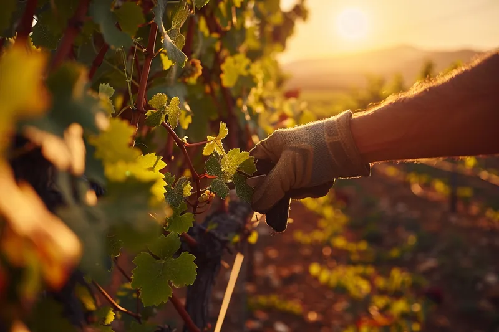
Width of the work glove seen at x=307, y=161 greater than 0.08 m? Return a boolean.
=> true
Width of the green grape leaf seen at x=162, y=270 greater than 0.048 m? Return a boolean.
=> true
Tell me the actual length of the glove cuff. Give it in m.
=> about 0.098 m
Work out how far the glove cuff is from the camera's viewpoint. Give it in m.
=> about 1.010 m
